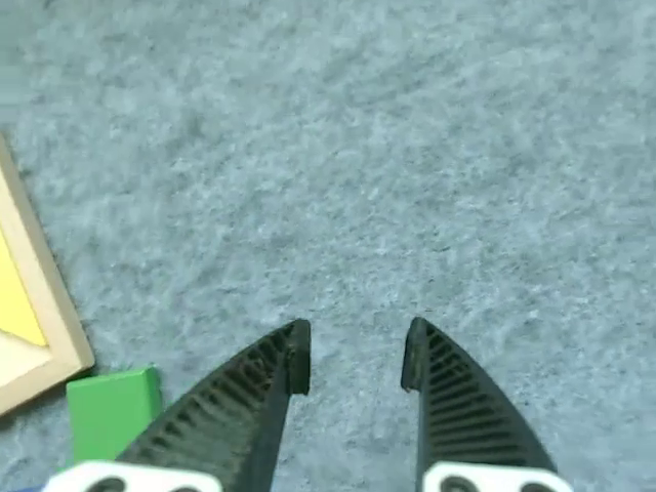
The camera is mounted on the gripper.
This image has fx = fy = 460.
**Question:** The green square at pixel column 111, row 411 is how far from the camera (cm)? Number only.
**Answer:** 17.3

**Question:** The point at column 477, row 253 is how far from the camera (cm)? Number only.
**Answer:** 16.4

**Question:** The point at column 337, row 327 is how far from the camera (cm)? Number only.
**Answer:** 17.1

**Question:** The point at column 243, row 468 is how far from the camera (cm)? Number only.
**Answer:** 7.8

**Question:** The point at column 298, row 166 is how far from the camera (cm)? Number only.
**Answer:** 17.4

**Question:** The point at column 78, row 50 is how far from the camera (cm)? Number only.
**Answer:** 19.0

